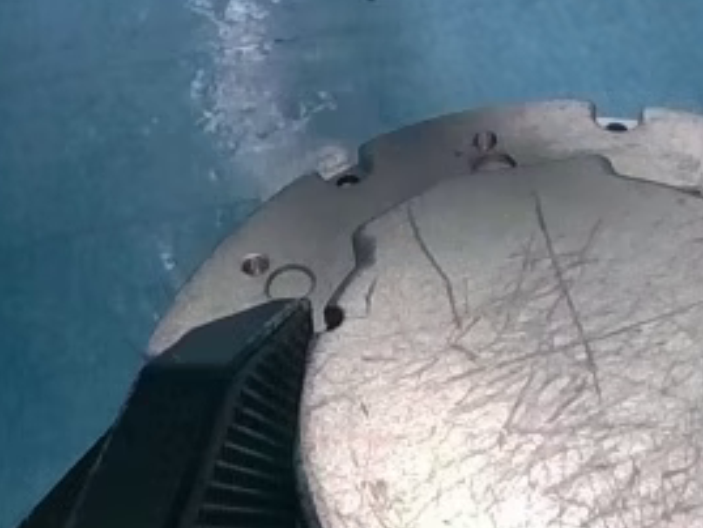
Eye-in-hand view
**Guess how far the round grey metal motor housing at 594,456 is from the lens. (Unit: centimetres)**
8.7 centimetres.

**Is it more than 35 centimetres from the camera to the point at 437,64? Return a boolean.**
False

**Give the depth of the point at 30,176 relative to the camera. (Unit: centimetres)**
18.0 centimetres.

